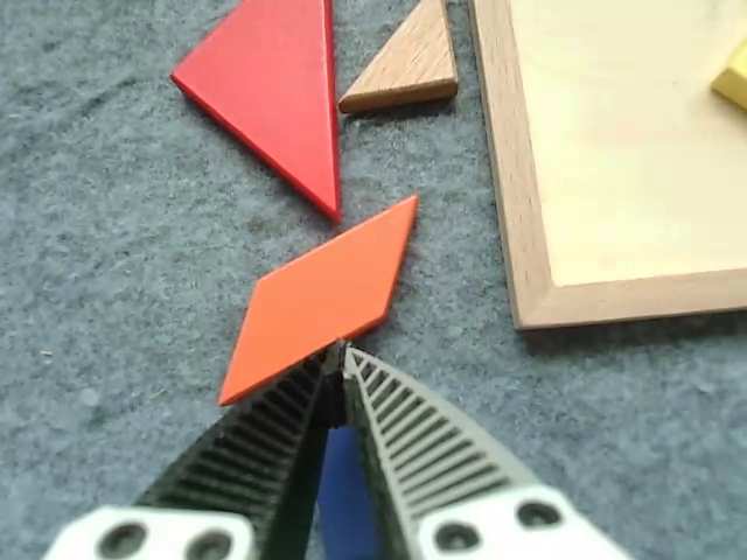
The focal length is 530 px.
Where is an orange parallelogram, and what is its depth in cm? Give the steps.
Position in the image: (330, 294)
Edge pixels: (295, 259), (339, 337)
Apparent size = √((339 − 295)² + (337 − 259)²) = 90 px
Physical size ≈ 2.4 cm
Depth = focal length × physical size / apparent size = 530 × 2.4 / 90 = 14.1 cm
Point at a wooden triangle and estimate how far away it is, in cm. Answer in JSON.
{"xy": [413, 69], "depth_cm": 14.9}
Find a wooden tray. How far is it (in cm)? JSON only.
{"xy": [619, 152], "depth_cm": 14.5}
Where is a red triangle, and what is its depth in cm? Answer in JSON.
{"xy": [260, 72], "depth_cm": 15.3}
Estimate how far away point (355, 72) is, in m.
0.16
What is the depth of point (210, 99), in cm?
15.3
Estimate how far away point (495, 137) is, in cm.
14.8
